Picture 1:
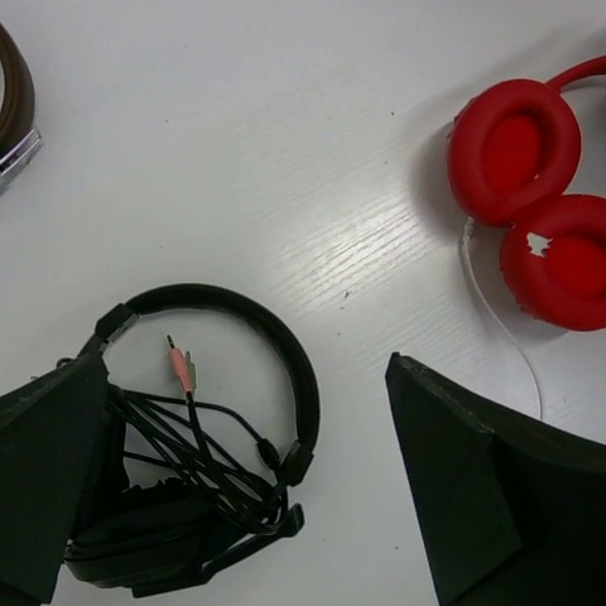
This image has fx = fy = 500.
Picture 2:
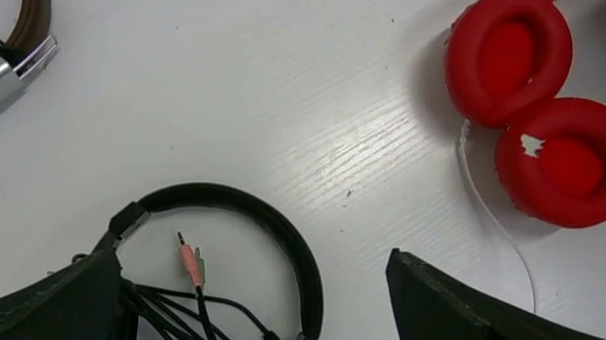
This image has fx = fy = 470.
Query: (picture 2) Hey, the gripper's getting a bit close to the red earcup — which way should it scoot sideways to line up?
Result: Right
